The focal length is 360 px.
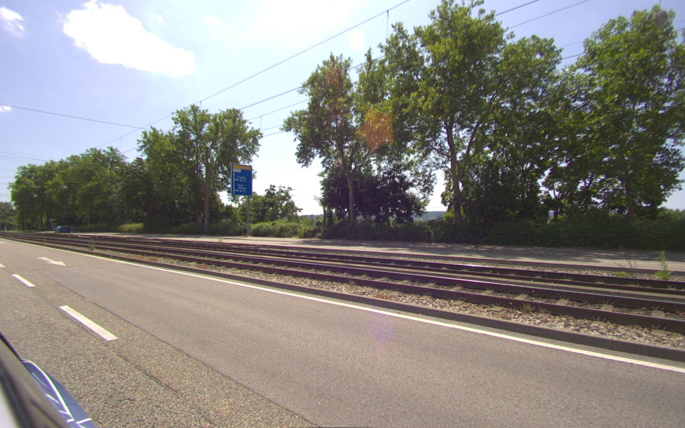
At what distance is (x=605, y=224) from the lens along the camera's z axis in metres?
19.8

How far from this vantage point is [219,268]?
1189 centimetres

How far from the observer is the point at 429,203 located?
30.9 metres

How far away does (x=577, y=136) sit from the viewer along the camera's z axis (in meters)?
21.8

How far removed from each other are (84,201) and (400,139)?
240 ft

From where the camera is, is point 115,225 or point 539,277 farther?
point 115,225

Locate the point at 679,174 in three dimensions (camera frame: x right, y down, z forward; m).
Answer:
(17.79, -1.95, 18.47)

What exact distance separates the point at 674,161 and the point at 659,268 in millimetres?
11493

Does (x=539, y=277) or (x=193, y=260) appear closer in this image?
(x=539, y=277)

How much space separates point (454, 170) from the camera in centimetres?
2596

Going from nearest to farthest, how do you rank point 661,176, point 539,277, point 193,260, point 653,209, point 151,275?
1. point 539,277
2. point 151,275
3. point 193,260
4. point 661,176
5. point 653,209

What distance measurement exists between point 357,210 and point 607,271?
25.9 meters

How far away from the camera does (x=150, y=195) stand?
54401 millimetres

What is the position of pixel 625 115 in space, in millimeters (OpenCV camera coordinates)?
(13889, -4538, 17128)

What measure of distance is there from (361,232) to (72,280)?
22.6 m

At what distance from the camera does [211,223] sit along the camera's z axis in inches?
2156

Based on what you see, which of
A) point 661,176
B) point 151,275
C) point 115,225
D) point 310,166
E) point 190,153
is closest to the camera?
point 151,275

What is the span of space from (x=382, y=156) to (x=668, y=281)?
2620 cm

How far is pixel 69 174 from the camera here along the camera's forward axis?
72099 mm

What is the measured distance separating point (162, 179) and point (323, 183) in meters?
22.5

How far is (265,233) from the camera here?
123 feet

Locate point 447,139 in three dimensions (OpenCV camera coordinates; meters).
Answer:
(9.03, -5.86, 29.25)

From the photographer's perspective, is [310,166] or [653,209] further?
[310,166]
